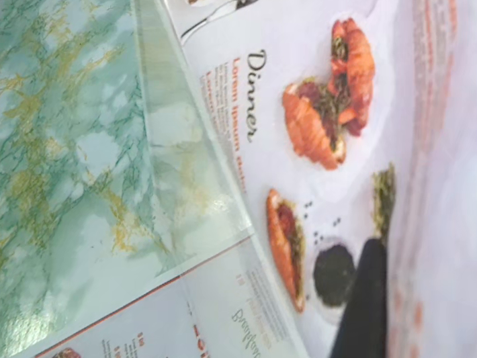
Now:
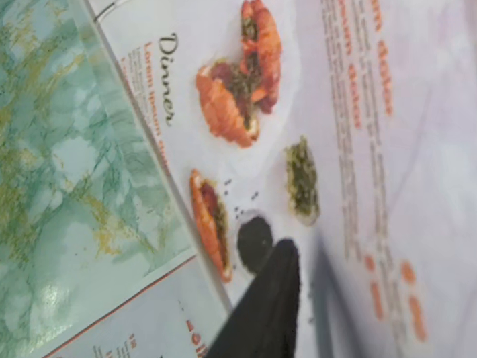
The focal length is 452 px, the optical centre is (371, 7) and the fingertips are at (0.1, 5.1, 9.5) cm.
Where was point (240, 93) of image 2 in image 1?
[327, 113]
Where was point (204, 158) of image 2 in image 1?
[284, 178]
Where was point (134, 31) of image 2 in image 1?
[223, 46]
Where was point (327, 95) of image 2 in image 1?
[411, 117]
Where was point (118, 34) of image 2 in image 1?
[206, 48]
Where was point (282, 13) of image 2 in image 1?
[377, 35]
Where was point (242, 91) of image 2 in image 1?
[330, 111]
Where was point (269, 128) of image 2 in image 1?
[357, 152]
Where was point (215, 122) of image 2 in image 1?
[300, 141]
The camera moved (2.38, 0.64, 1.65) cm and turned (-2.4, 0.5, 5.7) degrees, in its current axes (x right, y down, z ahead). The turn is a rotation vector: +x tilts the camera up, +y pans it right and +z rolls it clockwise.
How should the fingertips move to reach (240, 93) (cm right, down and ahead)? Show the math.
In image 1: (327, 113)
Lens distortion: small
With the camera's turn undone = (327, 113) rotated by (2.4, -0.5, -5.7) degrees = (333, 97)
Parallax in x = 333 − 240 = 93 px
Pixels from centre = 333 − 371 = -38 px
Depth = (focal length × move right − pixels from centre × move ahead) / parallax = (452 × 2.38 − (-38) × 1.65) / 93 = (1075.76 − (-62.7)) / 93 = 1138.46 / 93 = 12.2 cm
Right of the camera = (x − centre x) × depth / focal length = (240 − 371) × 12.2 / 452 = -3.5 cm
Down from the camera = (y − centre y) × depth / focal length = (93 − 7) × 12.2 / 452 = 2.3 cm
From the fingertips = (right, down, depth) − fingertips = (-3.5, 2.3, 12.2) − (0.1, 5.1, 9.5) = (-3.6, -2.8, 2.7) cm
If I closed now, would that point be between the fingertips? no
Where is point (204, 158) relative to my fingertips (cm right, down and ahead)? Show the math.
In image 1: (284, 178)
Lens distortion: small
With the camera's turn undone = (284, 178) rotated by (2.4, -0.5, -5.7) degrees = (298, 165)
Parallax in x = 298 − 204 = 94 px
Pixels from centre = 298 − 371 = -73 px
Depth = (focal length × move right − pixels from centre × move ahead) / parallax = (452 × 2.38 − (-73) × 1.65) / 94 = (1075.76 − (-120.45)) / 94 = 1196.21 / 94 = 12.7 cm
Right of the camera ≈ -4.8 cm
Down from the camera ≈ 4.0 cm
From the fingertips = (right, down, depth) − fingertips = (-4.8, 4.0, 12.7) − (0.1, 5.1, 9.5) = (-4.9, -1.1, 3.2) cm
If I closed now, would that point be between the fingertips? no
